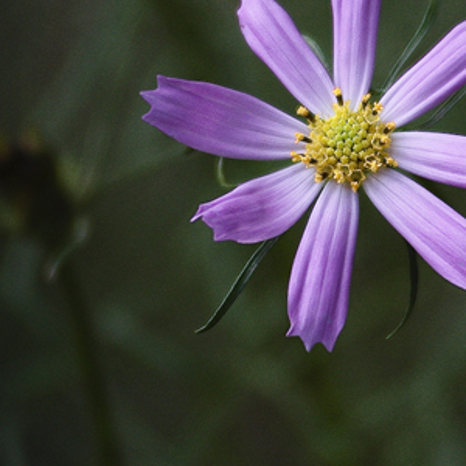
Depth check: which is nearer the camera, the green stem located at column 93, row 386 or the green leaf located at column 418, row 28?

green leaf

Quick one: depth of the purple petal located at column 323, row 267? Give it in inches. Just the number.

6

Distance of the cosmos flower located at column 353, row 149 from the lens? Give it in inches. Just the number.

6

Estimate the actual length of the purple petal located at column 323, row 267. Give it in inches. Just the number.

1

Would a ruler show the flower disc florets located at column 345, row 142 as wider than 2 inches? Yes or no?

No

